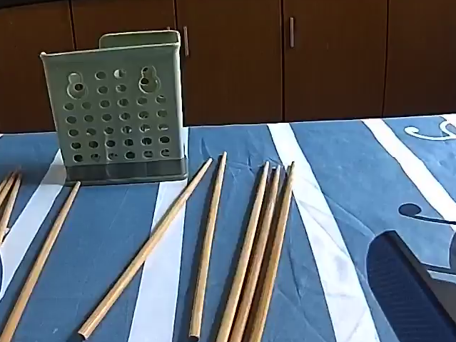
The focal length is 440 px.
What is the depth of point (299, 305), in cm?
26.9
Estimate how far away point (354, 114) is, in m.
1.633
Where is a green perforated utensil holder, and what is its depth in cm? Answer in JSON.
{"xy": [116, 95], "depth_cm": 41.1}
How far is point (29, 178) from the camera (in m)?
0.466
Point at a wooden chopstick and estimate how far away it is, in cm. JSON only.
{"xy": [113, 295], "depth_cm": 28.4}
